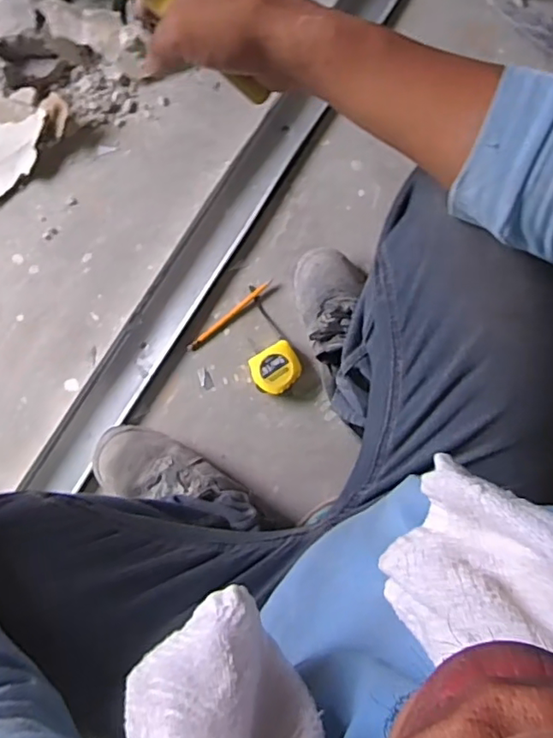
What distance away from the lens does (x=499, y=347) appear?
1.360ft

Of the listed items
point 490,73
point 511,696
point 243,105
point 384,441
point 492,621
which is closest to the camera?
point 511,696

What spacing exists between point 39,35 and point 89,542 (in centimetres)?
72.7

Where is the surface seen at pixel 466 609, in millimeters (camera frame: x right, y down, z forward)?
(85, 108, 259)

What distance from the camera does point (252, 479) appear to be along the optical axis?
0.872 meters

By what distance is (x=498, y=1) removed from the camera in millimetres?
855

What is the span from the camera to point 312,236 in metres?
0.869

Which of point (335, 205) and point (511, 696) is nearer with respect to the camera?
point (511, 696)

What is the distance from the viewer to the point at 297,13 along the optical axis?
33.7 centimetres

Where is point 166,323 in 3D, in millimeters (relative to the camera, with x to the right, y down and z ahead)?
(-166, -69, 865)

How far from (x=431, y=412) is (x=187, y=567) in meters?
0.235

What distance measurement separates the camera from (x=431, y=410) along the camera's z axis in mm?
459

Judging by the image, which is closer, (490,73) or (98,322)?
(490,73)

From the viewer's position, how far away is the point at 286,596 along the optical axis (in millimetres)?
422

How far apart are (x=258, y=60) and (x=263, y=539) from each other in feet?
1.250

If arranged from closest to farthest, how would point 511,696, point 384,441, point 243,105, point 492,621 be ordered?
point 511,696 < point 492,621 < point 384,441 < point 243,105

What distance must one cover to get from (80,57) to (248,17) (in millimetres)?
621

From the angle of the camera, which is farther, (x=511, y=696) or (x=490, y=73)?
(x=490, y=73)

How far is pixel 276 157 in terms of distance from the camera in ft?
2.831

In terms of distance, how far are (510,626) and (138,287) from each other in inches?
28.45

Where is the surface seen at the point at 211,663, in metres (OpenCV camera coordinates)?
(-0.031, 0.139, 0.272)

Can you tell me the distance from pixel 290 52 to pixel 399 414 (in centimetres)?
28.5

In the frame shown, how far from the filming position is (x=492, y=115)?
1.076 feet
